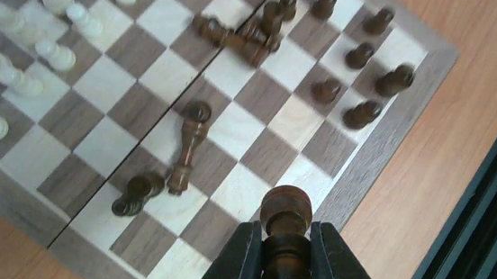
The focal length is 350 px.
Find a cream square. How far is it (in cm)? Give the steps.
Position in the image: (37, 155)
Edge pixels: (17, 142), (50, 174)
Apparent span = sqrt((50 - 17)^2 + (174 - 142)^2) = 46 px
Actual span ≈ 3.0 cm
Distance from the camera = focal length * actual span / apparent span = 350 * 3.0 / 46 = 22.8 cm
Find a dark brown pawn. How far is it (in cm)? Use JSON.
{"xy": [322, 9], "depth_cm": 25.0}
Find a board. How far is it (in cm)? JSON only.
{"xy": [104, 121], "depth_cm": 23.1}
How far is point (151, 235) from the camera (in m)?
0.223
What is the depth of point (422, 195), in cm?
27.9
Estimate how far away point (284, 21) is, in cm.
25.6
